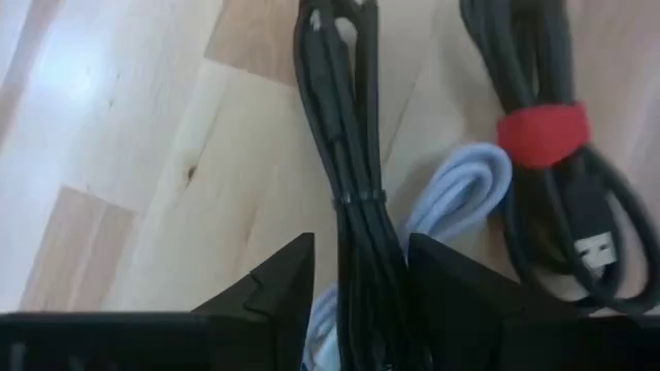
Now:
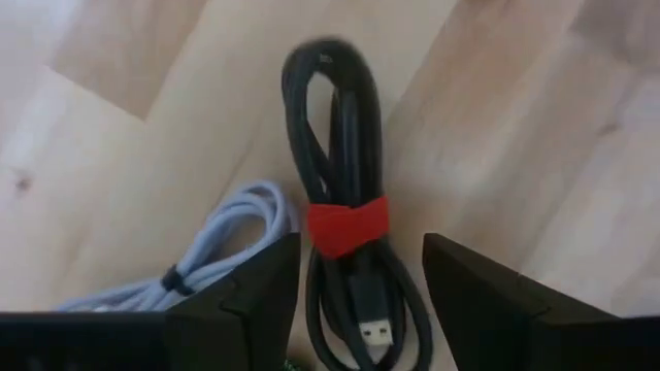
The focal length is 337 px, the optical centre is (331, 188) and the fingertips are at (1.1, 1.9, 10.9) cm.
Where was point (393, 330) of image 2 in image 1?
[615, 244]
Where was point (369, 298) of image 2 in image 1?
[588, 209]
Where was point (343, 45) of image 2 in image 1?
out of view
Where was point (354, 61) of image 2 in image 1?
out of view
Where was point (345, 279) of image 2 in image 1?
[561, 192]
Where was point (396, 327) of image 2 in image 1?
[620, 241]
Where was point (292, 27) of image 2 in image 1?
out of view
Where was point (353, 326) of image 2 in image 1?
[572, 244]
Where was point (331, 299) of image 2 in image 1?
[552, 208]
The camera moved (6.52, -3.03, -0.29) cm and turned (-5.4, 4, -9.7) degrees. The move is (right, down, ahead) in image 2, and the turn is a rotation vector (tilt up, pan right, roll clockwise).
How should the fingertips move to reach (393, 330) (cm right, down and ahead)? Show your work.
In image 1: (615, 244)
Lens distortion: small
Without the rotation = (615, 244) rotated by (5.4, -4, 9.7) degrees = (563, 252)
Shift in x = 563 - 393 = 170 px
Pixels from centre = 563 - 331 = 232 px
Depth = (focal length × move right - pixels from centre × move ahead) / shift = (337 × 6.52 - 232 × (-0.29)) / 170 = (2197.24 - (-67.28)) / 170 = 2264.52 / 170 = 13.3 cm
Right of the camera = (x - centre x) × depth / focal length = (393 - 331) × 13.3 / 337 = 2.4 cm
Down from the camera = (y - centre y) × depth / focal length = (330 - 188) × 13.3 / 337 = 5.6 cm
Offset = (right, down, depth) - fingertips = (2.4, 5.6, 13.3) - (1.1, 1.9, 10.9) = (1.3, 3.7, 2.4) cm
Between the fingers? no
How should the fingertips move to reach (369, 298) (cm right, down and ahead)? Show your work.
In image 1: (588, 209)
Lens distortion: small
Without the rotation = (588, 209) rotated by (5.4, -4, 9.7) degrees = (547, 216)
Shift in x = 547 - 369 = 178 px
Pixels from centre = 547 - 331 = 216 px
Depth = (focal length × move right - pixels from centre × move ahead) / shift = (337 × 6.52 - 216 × (-0.29)) / 178 = (2197.24 - (-62.64)) / 178 = 2259.88 / 178 = 12.7 cm
Right of the camera = (x - centre x) × depth / focal length = (369 - 331) × 12.7 / 337 = 1.4 cm
Down from the camera = (y - centre y) × depth / focal length = (298 - 188) × 12.7 / 337 = 4.1 cm
Offset = (right, down, depth) - fingertips = (1.4, 4.1, 12.7) - (1.1, 1.9, 10.9) = (0.3, 2.2, 1.8) cm
Between the fingers? no
